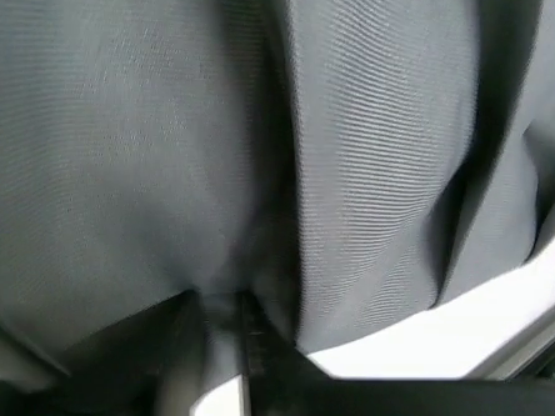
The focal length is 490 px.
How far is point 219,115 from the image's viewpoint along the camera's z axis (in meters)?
0.121

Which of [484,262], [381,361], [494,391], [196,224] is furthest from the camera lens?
[381,361]

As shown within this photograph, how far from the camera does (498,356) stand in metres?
0.390

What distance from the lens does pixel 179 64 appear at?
0.112 meters

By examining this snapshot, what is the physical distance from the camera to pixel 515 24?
0.469ft

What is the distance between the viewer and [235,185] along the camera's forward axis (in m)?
0.129

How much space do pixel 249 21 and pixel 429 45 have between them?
0.147 feet

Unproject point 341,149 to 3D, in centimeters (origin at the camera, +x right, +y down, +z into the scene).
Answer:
(1.5, -1.3, 11.7)

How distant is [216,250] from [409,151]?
0.056m

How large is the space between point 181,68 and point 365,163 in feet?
0.160

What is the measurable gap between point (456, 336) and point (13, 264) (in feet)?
0.931

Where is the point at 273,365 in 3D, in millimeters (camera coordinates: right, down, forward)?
(-1, 28, 87)

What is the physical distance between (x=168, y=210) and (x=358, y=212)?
1.88 inches

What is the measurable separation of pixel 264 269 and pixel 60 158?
0.064 metres

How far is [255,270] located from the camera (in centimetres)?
14.1

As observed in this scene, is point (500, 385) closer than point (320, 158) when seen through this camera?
Yes

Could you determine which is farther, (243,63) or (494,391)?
(243,63)

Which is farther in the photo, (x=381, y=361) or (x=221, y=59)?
(x=381, y=361)

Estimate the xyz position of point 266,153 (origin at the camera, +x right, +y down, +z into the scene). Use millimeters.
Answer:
(-3, -14, 130)

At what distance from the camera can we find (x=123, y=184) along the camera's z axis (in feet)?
0.369

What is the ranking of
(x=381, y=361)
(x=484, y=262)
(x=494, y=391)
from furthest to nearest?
(x=381, y=361), (x=484, y=262), (x=494, y=391)

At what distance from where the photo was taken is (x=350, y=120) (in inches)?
4.55

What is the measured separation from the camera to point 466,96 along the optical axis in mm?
142
